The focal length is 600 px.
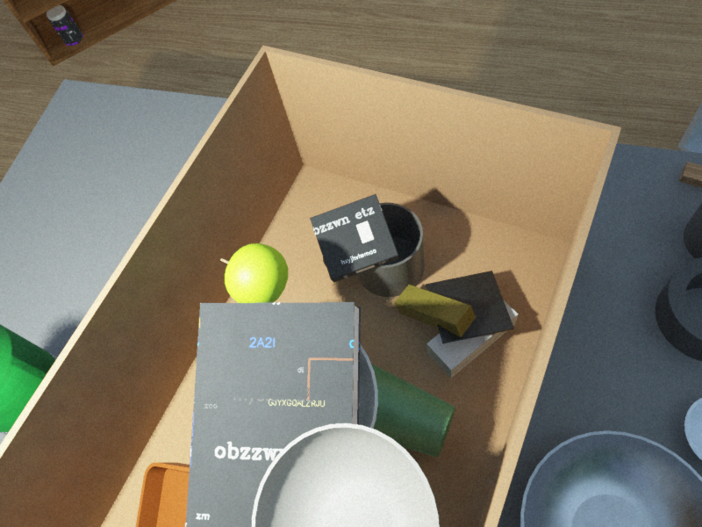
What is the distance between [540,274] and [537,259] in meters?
0.02

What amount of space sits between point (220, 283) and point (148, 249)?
0.547 feet

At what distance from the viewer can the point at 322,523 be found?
508 millimetres

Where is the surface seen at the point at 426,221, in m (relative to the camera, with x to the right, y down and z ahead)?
(0.102, -0.056, 0.811)

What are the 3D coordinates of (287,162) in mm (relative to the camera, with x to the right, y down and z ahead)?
(-88, -139, 833)

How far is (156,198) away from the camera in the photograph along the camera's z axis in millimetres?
894

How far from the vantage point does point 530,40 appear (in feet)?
6.46

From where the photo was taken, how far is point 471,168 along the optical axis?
0.72 metres

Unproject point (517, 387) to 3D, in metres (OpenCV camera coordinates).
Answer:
(0.191, 0.143, 0.693)

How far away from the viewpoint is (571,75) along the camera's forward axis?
1.88 m

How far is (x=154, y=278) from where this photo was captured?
24.81 inches

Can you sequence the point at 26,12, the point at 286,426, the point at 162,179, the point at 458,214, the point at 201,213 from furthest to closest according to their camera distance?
1. the point at 26,12
2. the point at 162,179
3. the point at 458,214
4. the point at 201,213
5. the point at 286,426

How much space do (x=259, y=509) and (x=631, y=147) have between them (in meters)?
0.67

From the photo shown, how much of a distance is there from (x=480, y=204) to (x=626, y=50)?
1.45 meters

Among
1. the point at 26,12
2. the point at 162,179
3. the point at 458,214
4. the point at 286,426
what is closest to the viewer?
the point at 286,426

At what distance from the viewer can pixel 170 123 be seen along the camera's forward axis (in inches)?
37.81

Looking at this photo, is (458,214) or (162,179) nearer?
(458,214)

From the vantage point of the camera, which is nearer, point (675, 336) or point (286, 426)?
point (286, 426)

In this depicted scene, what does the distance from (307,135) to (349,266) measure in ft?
0.75

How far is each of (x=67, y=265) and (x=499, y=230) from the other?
607 millimetres

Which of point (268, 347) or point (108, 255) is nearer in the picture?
point (268, 347)

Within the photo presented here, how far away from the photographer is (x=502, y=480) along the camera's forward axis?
44.8 centimetres

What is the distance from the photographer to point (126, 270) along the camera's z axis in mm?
585
